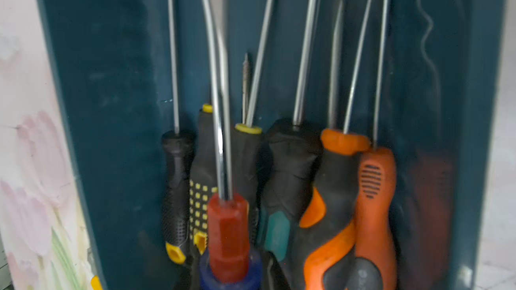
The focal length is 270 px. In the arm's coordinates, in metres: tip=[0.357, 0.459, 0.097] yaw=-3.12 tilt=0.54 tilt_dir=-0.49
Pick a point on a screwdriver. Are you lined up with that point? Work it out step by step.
Screwdriver: at (179, 139)
Where the gripper would land: (270, 204)
Error right in the picture: about -0.064 m
Error up in the picture: about 0.021 m
Picture right, in the arm's axes = (cos(yaw), sin(yaw)) = (cos(-3.12), sin(-3.12)) = (-1.000, -0.022)
Picture up, in the arm's axes = (-sin(yaw), cos(yaw)) = (0.022, -1.000)
Move = error right * picture right + error up * picture up = -0.064 * (-1.000, -0.022) + 0.021 * (0.022, -1.000) = (0.064, -0.020) m
Target = tip + move = (0.357, 0.459) + (0.064, -0.020) = (0.421, 0.439) m
Distance to move = sqrt(0.064^2 + (-0.020)^2) = 0.067 m
Lined up (within 0.02 m)? 0.067 >= 0.02, so no
